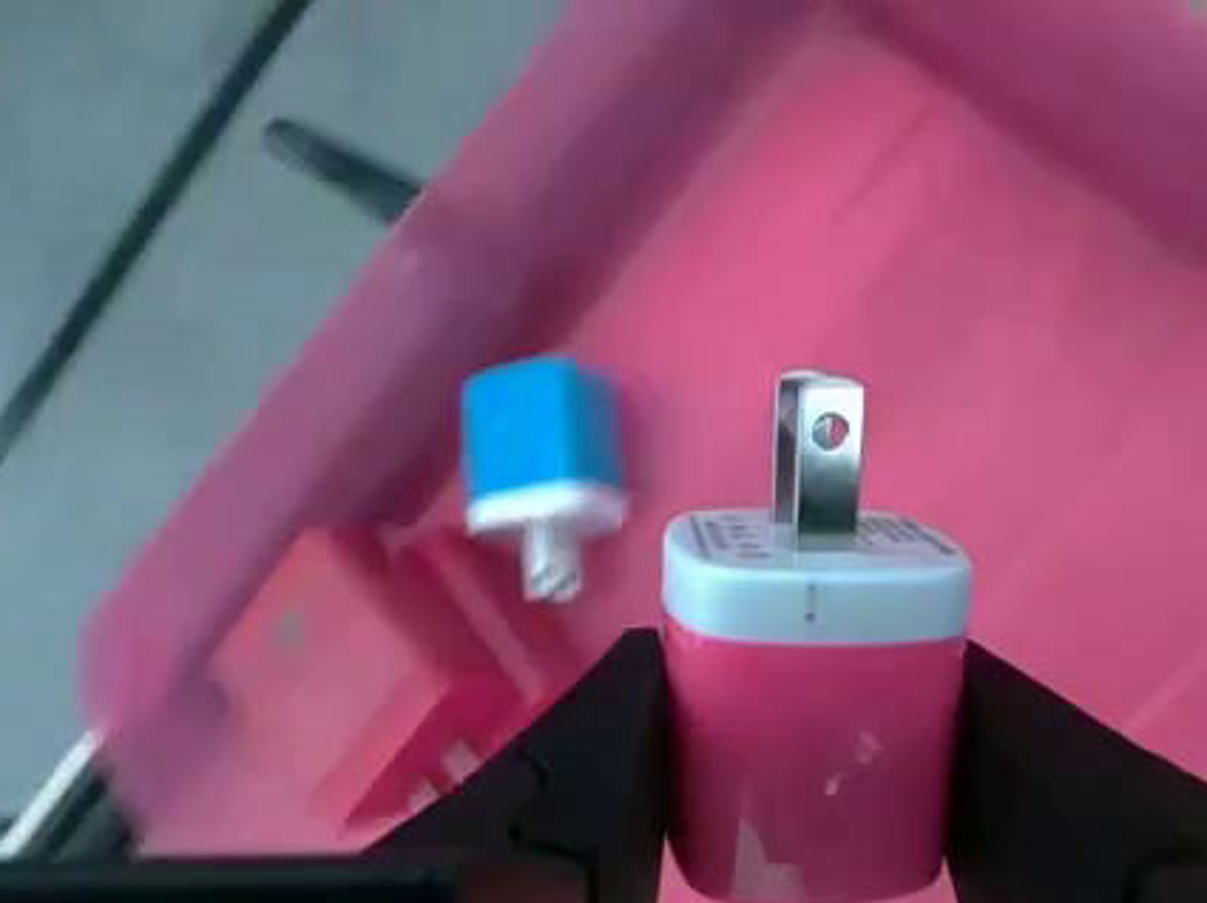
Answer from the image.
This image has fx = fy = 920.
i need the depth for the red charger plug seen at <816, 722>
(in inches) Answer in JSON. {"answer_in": 3.2}
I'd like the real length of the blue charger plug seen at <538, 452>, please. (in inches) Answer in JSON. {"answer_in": 2.4}
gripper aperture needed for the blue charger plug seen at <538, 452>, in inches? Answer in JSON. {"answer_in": 1.5}
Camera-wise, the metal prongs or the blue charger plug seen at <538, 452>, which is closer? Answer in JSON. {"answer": "metal prongs"}
